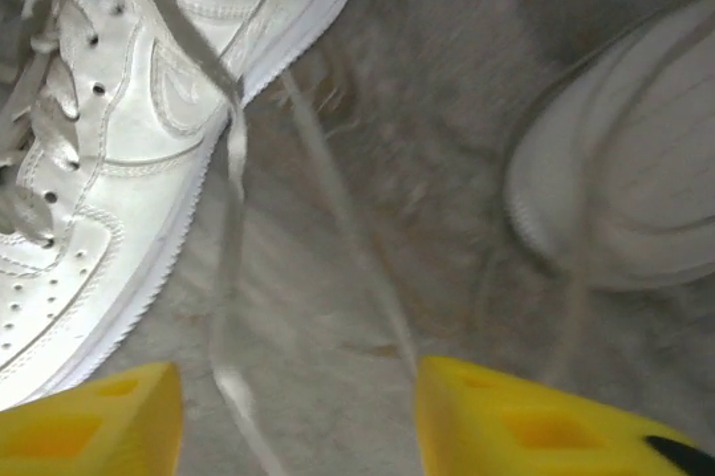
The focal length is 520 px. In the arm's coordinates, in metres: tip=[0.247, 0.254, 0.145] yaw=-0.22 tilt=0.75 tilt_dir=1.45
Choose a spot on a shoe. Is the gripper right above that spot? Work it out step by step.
Shoe: pixel (637, 109)
Spot straight below the gripper: (327, 365)
Offset right in the picture ≈ 0.109 m
Offset up in the picture ≈ 0.080 m
Picture right, in the arm's axes = (cos(yaw), sin(yaw)) = (cos(-0.22), sin(-0.22)) = (0.976, -0.218)
Picture up, in the arm's axes = (-sin(yaw), cos(yaw)) = (0.218, 0.976)
Move = offset right × picture right + offset up × picture up = 0.109 × (0.976, -0.218) + 0.080 × (0.218, 0.976) = (0.124, 0.054) m
Goal = tip + move = (0.247, 0.254) + (0.124, 0.054) = (0.371, 0.308) m
Length of the move = √(0.124² + 0.054²) = 0.135 m
Lined up (within 0.02 m)? 0.135 ≥ 0.02, so no
